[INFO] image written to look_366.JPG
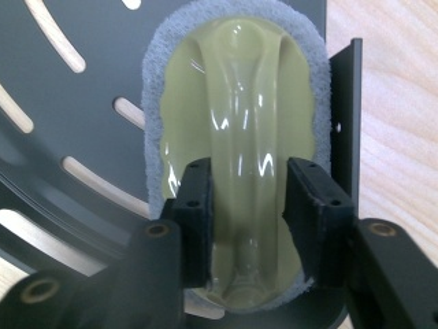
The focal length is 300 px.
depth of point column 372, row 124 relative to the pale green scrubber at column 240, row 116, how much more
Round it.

It's 6 cm farther away.

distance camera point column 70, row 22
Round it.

14 cm.

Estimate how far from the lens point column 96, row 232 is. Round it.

Approximately 16 cm.

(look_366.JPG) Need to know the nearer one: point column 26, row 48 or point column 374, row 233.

Point column 374, row 233 is the nearer one.

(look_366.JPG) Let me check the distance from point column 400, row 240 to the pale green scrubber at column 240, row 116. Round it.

Somewhere around 5 cm.

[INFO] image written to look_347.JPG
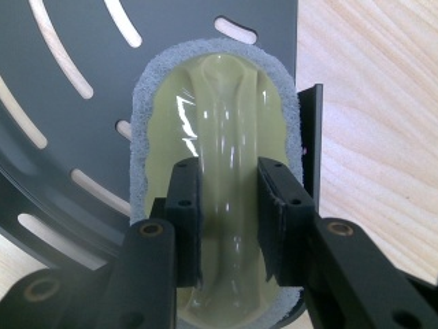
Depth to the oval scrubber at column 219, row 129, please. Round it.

The camera is 9 cm from the oval scrubber at column 219, row 129.

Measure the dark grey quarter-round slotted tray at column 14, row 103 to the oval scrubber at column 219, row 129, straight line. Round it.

It comes to 14 cm.

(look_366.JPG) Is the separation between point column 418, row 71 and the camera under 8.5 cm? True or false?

false

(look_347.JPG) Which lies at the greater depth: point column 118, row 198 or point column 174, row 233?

Probably point column 118, row 198.

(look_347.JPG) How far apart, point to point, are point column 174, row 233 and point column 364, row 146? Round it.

Somewhere around 15 cm.

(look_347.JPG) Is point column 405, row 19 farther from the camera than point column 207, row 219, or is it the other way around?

Point column 405, row 19 is farther.

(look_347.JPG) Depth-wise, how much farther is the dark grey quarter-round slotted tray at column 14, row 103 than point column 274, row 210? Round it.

That's about 8 cm.

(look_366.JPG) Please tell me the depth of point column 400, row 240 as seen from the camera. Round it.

The camera is 7 cm from point column 400, row 240.

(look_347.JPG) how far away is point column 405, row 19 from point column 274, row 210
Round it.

16 cm or so.

